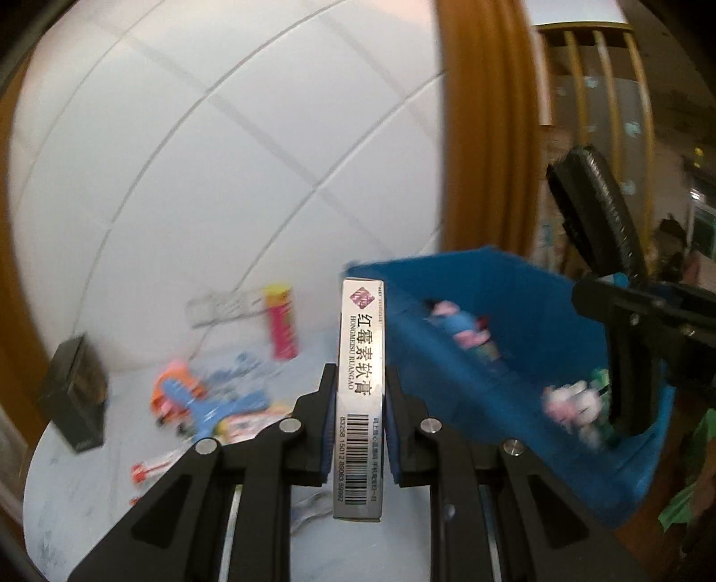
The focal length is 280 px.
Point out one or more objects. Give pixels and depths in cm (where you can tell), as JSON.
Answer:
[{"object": "long white ointment box", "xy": [361, 353], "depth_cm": 10.4}, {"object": "round white table", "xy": [89, 475]}, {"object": "blue bin", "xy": [500, 358]}, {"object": "black box", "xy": [73, 399]}]

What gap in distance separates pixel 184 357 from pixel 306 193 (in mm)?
613

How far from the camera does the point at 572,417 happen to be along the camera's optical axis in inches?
11.84

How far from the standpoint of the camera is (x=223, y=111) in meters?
0.514

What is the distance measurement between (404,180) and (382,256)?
10.31 inches

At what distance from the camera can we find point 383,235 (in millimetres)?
861

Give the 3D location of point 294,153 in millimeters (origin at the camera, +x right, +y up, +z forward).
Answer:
(-165, 398, 644)

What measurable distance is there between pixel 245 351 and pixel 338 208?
0.501 metres

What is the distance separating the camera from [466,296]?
0.696 m

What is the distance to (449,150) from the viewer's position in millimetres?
772

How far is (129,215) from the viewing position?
0.507 metres

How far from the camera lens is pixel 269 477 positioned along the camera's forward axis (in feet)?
0.186

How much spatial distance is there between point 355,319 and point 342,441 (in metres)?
0.048

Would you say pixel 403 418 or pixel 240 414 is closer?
pixel 403 418

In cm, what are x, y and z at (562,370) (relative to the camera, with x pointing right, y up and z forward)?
(45.3, -15.0, 46.7)

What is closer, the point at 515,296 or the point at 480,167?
the point at 515,296

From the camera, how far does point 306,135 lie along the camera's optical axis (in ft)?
2.085

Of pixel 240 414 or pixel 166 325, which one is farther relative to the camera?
pixel 166 325
